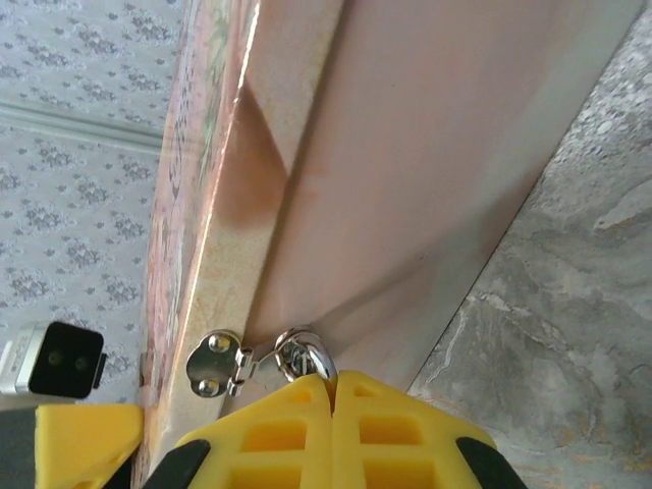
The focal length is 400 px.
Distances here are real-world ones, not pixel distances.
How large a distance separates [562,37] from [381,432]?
0.092 m

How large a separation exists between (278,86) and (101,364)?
265mm

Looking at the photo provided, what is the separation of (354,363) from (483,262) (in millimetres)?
50

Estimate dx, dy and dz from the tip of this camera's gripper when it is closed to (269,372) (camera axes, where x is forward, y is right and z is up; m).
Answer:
(0.013, -0.017, 0.001)

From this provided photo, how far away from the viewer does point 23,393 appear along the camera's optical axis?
0.212 m

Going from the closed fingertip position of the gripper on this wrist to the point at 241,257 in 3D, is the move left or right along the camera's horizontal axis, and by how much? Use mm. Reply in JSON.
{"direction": "left", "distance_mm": 20}

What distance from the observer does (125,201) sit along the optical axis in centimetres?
72.4

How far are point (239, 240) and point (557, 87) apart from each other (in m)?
0.083

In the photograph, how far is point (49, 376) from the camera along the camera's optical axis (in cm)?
22.3

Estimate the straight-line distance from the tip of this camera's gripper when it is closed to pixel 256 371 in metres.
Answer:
0.022

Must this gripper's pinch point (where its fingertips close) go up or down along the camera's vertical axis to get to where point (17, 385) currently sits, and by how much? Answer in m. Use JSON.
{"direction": "down", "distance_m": 0.040}

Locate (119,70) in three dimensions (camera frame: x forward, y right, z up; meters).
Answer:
(0.614, -0.324, 0.272)

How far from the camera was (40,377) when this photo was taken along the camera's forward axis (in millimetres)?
218

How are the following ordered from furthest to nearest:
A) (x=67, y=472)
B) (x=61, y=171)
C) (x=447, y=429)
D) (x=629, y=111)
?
1. (x=61, y=171)
2. (x=67, y=472)
3. (x=629, y=111)
4. (x=447, y=429)

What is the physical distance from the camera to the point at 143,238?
2.356ft

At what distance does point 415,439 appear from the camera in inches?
2.77

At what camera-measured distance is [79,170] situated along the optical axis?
702 millimetres

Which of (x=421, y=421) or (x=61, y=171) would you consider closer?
(x=421, y=421)

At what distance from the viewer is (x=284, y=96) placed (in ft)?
0.233

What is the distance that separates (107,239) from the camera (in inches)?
27.14

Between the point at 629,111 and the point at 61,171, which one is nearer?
the point at 629,111

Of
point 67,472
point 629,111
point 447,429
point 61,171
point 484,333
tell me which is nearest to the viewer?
point 447,429

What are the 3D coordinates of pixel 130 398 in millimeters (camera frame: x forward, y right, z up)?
(633, -315, -247)

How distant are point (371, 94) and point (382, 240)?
0.036m

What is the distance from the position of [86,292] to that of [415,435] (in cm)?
71.2

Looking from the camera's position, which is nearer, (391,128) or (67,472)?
(391,128)

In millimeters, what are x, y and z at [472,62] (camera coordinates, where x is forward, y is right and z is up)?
(82, 30, 38)
